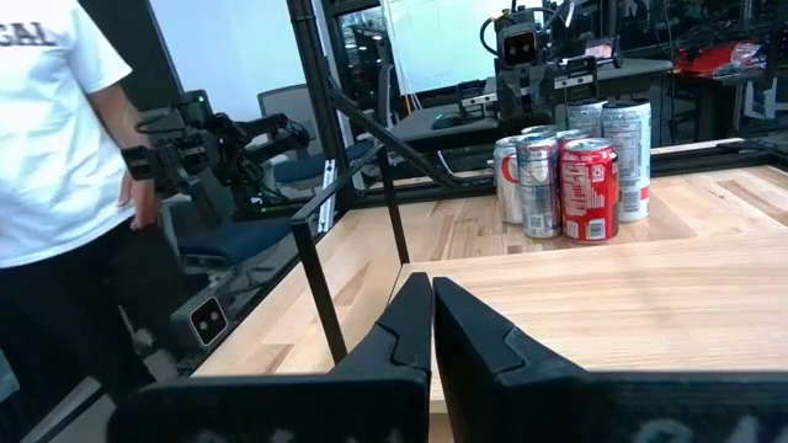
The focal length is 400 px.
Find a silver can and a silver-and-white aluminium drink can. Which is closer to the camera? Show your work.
Silver can: pixel (537, 147), depth ≈ 49.8 cm
Silver-and-white aluminium drink can: pixel (507, 174), depth ≈ 56.8 cm
Comparison: 49.8 < 56.8
Closer to the camera: silver can
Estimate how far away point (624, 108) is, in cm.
48.6
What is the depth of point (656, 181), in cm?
65.6
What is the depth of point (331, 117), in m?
0.761
